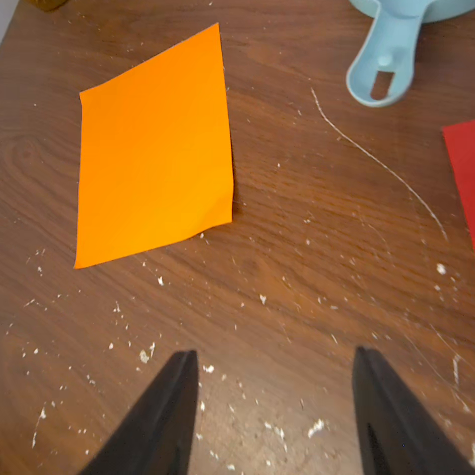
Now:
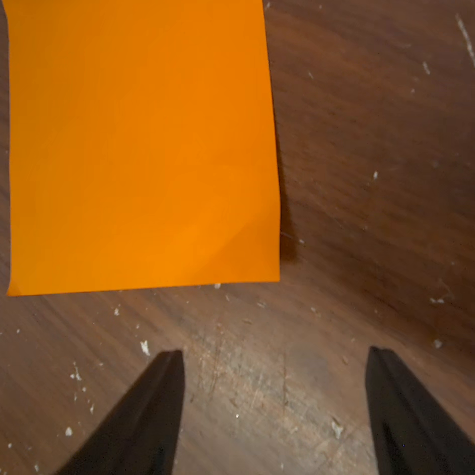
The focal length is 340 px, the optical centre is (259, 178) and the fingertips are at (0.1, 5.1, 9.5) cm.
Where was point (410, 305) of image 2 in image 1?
[295, 225]
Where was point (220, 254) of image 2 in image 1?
[202, 218]
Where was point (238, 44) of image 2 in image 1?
[213, 108]
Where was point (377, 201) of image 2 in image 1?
[279, 177]
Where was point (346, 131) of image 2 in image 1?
[265, 146]
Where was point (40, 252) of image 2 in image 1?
[97, 236]
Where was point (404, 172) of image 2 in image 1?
[291, 161]
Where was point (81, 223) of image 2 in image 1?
[124, 216]
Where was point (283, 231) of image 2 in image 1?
[235, 199]
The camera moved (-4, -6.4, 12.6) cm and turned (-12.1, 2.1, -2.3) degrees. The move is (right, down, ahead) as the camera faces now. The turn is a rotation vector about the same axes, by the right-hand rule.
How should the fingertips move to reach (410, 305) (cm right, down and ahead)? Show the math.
Match in image 1: (295, 225)
Lens distortion: small
Without the rotation = (295, 225) rotated by (12.1, -2.1, 2.3) degrees = (282, 154)
Shift in y = 154 - 305 = -151 px
Pixels from centre = 154 - 178 = -24 px
Depth = (focal length * move down - pixels from centre * move ahead) / shift = (340 * (-6.4) - (-24) * 12.6) / (-151) = (-2176 - (-302.4)) / (-151) = -1873.6 / (-151) = 12.4 cm
Right of the camera: about 5.5 cm
Down from the camera: about 4.4 cm
Offset = (right, down, depth) - fingertips = (5.5, 4.4, 12.4) - (0.1, 5.1, 9.5) = (5.4, -0.7, 2.9) cm
Would closing now pinch that exact spot? no
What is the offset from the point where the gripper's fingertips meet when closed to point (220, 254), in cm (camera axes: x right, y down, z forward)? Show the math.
Match in image 1: (202, 218)
Lens distortion: small
Without the rotation = (202, 218) rotated by (12.1, -2.1, 2.3) degrees = (189, 143)
Shift in y = 143 - 254 = -111 px
Pixels from centre = 143 - 178 = -35 px
Depth = (focal length * move down - pixels from centre * move ahead) / shift = (340 * (-6.4) - (-35) * 12.6) / (-111) = (-2176 - (-441)) / (-111) = -1735 / (-111) = 15.6 cm
Right of the camera: about -1.8 cm
Down from the camera: about 3.3 cm
Offset = (right, down, depth) - fingertips = (-1.8, 3.3, 15.6) - (0.1, 5.1, 9.5) = (-1.9, -1.8, 6.1) cm
Would closing now pinch that exact spot? no
